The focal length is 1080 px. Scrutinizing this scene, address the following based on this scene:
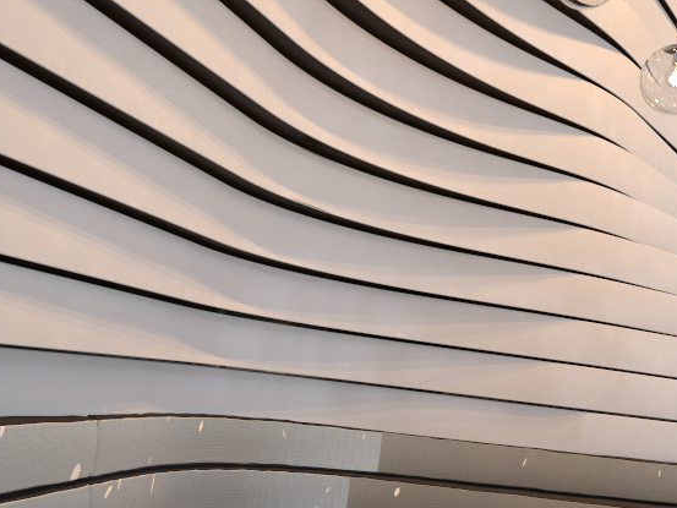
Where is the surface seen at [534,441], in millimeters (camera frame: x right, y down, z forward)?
(780, 742, 4224)

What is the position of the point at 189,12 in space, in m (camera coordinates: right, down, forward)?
(-0.34, -0.55, 2.59)

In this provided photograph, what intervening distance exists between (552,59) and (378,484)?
5.58 ft

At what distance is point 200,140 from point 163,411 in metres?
1.03

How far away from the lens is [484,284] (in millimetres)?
4113

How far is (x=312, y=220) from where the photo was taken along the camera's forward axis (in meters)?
3.67

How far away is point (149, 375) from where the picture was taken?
3.34 m

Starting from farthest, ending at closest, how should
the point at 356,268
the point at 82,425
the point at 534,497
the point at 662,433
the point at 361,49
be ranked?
the point at 662,433
the point at 534,497
the point at 356,268
the point at 361,49
the point at 82,425

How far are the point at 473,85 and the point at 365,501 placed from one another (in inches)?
61.7

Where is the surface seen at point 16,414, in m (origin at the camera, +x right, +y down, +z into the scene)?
(-0.77, 0.39, 2.59)

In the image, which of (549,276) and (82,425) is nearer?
(82,425)

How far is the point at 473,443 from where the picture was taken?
4.16 metres

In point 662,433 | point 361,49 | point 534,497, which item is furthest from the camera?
point 662,433

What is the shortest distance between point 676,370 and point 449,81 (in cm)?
167

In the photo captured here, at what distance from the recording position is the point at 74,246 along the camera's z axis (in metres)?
2.48

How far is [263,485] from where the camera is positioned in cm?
384

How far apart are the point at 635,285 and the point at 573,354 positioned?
20.2 inches

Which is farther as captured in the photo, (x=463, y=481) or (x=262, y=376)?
(x=463, y=481)

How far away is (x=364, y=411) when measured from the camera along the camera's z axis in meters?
4.09

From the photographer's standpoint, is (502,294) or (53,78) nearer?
(53,78)

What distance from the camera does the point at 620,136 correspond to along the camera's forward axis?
175 inches

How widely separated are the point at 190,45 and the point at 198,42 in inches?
1.8

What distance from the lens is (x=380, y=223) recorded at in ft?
12.4
